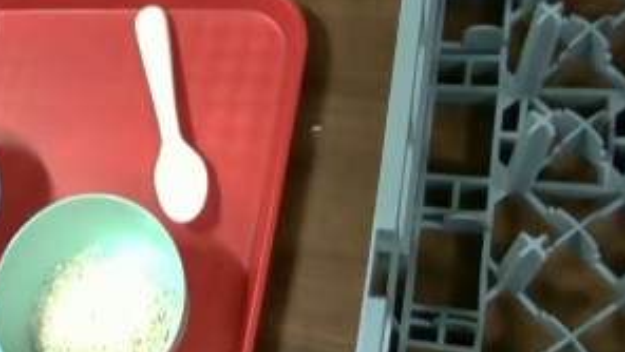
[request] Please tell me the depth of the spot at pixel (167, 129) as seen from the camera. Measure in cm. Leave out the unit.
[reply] 42.5
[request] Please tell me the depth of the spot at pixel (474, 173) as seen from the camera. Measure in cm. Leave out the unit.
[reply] 39.5
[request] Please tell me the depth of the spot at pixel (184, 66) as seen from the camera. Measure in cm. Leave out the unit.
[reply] 45.0
